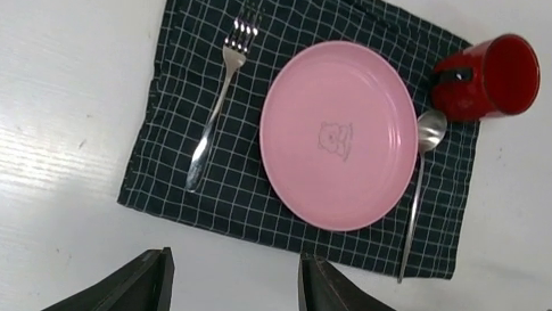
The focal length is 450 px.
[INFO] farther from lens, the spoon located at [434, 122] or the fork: the spoon
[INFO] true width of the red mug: 0.077 m
